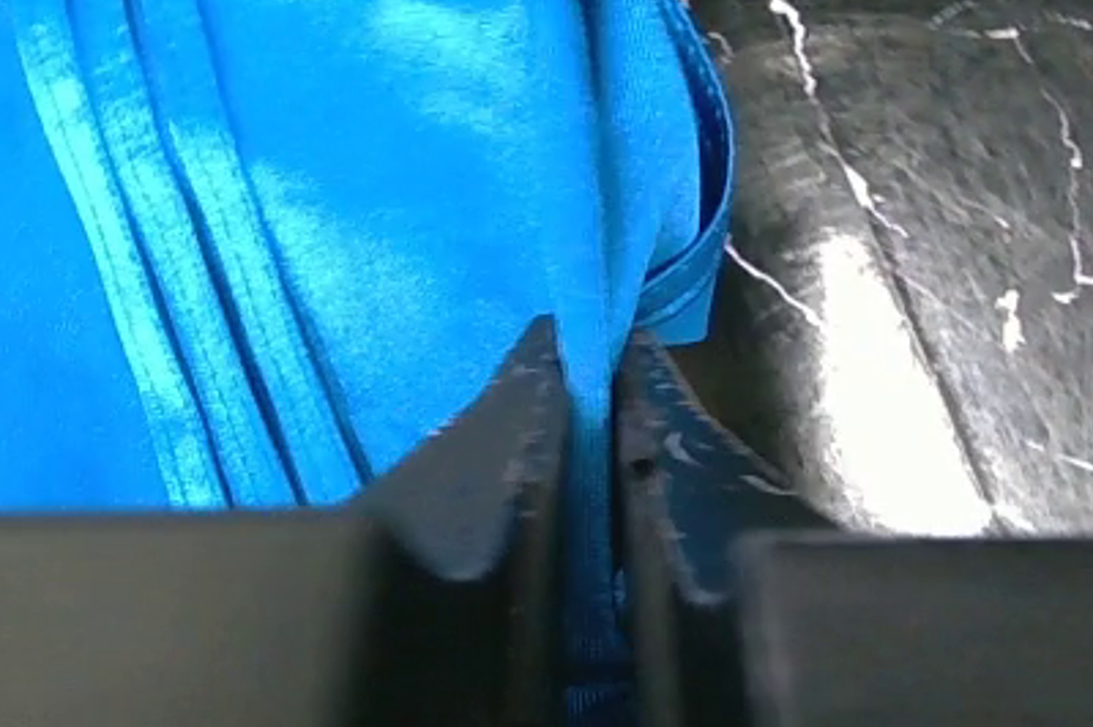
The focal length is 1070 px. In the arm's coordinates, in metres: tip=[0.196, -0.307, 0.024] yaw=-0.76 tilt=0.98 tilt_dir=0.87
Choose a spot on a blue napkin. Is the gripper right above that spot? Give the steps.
Blue napkin: at (184, 129)
Where the gripper would land: (602, 358)
Offset right in the picture ~ -0.065 m
Offset up in the picture ~ 0.033 m
Picture right, in the arm's axes = (cos(yaw), sin(yaw)) = (cos(-0.76), sin(-0.76)) = (0.725, -0.689)
Picture up, in the arm's axes = (-sin(yaw), cos(yaw)) = (0.689, 0.725)
Move = offset right * picture right + offset up * picture up = -0.065 * (0.725, -0.689) + 0.033 * (0.689, 0.725) = (-0.024, 0.069) m
Target = tip + move = (0.196, -0.307) + (-0.024, 0.069) = (0.172, -0.238) m
Length of the move = sqrt((-0.024)**2 + 0.069**2) = 0.073 m
Lined up (within 0.02 m)? 0.073 >= 0.02, so no
